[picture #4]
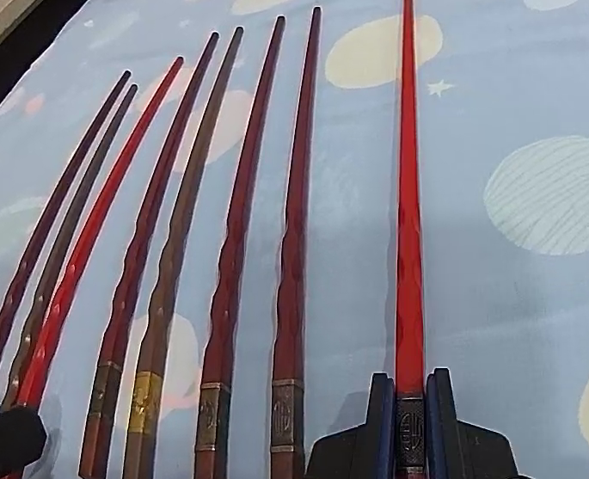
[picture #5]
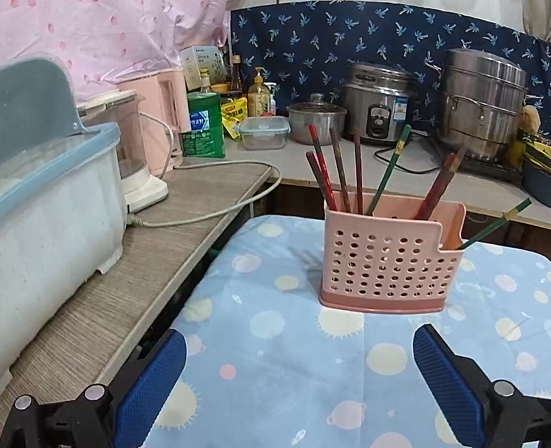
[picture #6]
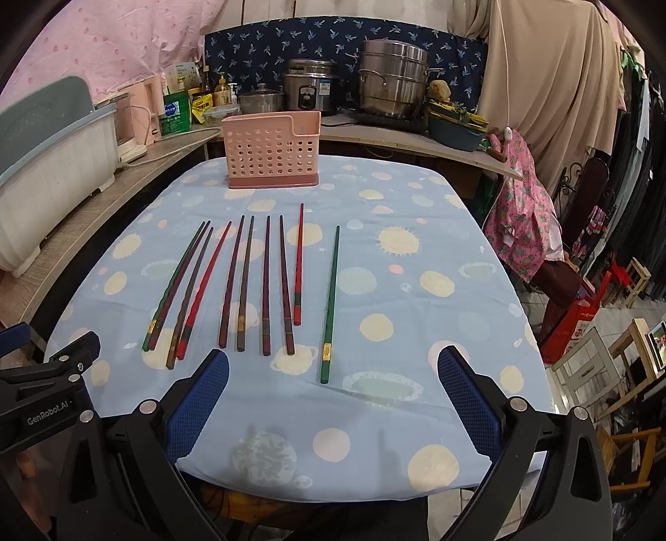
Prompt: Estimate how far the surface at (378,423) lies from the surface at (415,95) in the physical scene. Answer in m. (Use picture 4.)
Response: 0.139 m

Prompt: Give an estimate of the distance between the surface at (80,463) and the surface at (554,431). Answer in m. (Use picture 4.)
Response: 0.143 m

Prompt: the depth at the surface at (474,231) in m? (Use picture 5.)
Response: 0.669 m

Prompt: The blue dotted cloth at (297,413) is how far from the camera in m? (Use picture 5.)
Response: 0.265 m

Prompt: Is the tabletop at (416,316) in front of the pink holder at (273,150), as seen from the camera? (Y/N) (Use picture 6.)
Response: Y

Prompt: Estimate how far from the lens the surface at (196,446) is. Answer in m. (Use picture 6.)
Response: 0.164 m

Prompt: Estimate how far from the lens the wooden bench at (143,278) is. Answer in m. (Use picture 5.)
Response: 0.366 m

